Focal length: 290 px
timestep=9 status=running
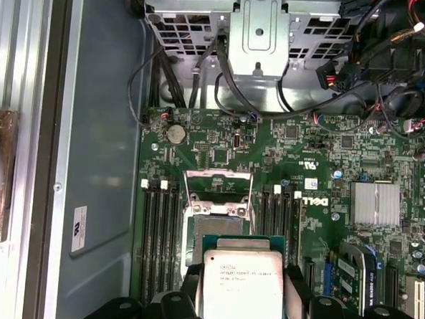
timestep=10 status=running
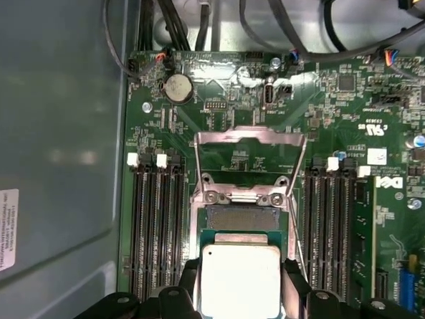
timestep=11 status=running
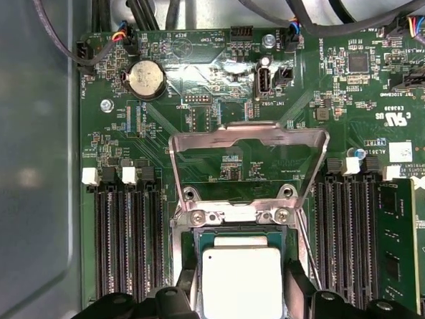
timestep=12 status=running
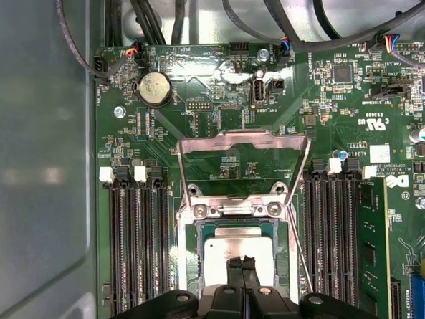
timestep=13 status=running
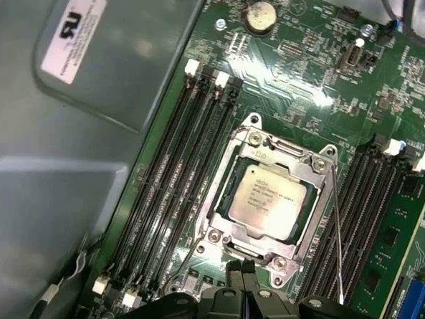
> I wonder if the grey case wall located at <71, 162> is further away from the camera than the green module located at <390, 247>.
no
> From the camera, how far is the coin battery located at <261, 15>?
Around 18.9 cm.
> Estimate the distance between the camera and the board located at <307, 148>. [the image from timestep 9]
Estimated at 29.9 cm.
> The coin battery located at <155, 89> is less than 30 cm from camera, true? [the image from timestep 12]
yes
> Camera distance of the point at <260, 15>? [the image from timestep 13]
That's 18.9 cm.
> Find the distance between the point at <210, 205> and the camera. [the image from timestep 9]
The camera is 29.5 cm from the point at <210, 205>.
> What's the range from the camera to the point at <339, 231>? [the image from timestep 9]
Estimated at 29.2 cm.
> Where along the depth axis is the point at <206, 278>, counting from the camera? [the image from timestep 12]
Approximately 17.3 cm.
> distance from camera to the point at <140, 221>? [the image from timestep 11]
I'd say 15.9 cm.
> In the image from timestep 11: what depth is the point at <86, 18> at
Around 17.3 cm.
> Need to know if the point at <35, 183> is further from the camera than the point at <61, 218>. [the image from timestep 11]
no
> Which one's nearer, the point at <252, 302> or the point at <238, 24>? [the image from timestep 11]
The closer one is the point at <252, 302>.
